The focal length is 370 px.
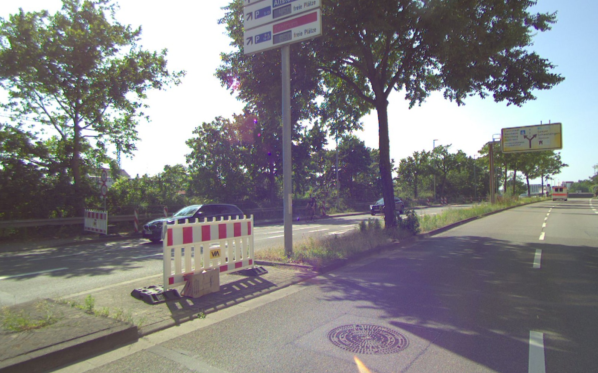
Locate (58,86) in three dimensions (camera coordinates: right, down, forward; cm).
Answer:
(-1306, -524, 1958)

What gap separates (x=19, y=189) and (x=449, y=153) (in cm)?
6460

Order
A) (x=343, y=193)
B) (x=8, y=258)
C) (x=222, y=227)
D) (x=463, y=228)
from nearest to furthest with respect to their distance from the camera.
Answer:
(x=222, y=227)
(x=8, y=258)
(x=463, y=228)
(x=343, y=193)

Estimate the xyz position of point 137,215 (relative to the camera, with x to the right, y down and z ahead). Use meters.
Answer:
(-8.87, 1.54, 19.98)

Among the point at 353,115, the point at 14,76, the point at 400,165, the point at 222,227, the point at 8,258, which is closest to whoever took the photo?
the point at 222,227

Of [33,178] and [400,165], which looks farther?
[400,165]

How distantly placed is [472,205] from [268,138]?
631 inches

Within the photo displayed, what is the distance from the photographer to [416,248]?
10.1 m

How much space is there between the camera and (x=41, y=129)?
1968 centimetres

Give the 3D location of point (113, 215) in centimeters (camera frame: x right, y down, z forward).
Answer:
(-964, 145, 1886)

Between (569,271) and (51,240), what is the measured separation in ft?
54.1

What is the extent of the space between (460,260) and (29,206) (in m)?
17.4

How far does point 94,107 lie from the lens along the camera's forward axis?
19080 mm

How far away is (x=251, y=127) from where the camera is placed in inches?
1166

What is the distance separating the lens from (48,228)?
52.8ft

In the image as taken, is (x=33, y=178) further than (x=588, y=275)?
Yes

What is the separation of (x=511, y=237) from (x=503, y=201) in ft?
98.2

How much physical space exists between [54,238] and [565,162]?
89.5 meters

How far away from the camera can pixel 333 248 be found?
876 centimetres

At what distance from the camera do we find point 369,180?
47537 millimetres

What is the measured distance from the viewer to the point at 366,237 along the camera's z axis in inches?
430

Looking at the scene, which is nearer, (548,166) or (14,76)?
(14,76)

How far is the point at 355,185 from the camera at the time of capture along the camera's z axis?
153 ft
